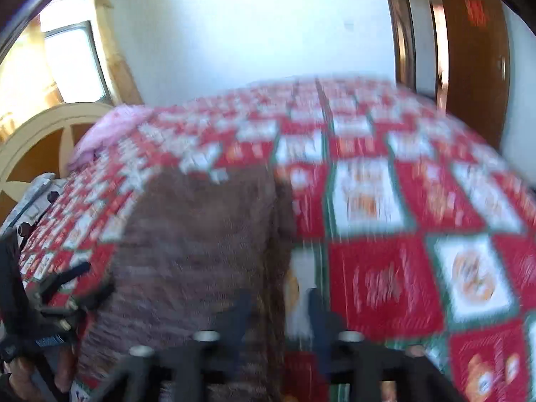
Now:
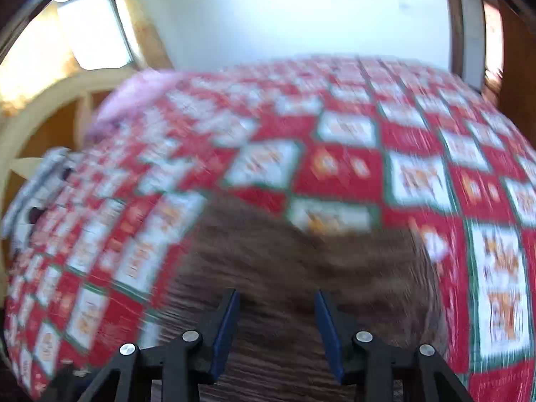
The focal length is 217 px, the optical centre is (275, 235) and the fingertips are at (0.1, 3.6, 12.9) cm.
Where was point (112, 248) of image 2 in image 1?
[99, 224]
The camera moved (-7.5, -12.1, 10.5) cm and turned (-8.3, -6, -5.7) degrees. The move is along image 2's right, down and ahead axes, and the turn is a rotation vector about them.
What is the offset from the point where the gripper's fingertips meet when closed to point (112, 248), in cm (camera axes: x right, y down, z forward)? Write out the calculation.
In image 1: (99, 224)
Lens distortion: too large to triangulate
Depth by eye ≈ 24.8 cm
Right of the camera ≈ -23.5 cm
Down from the camera ≈ 1.8 cm
From the fingertips = (right, down, depth) - fingertips = (-23.5, 1.8, 24.8) - (0.1, 3.6, 12.9) = (-23.6, -1.8, 11.9) cm
Between the fingers? no
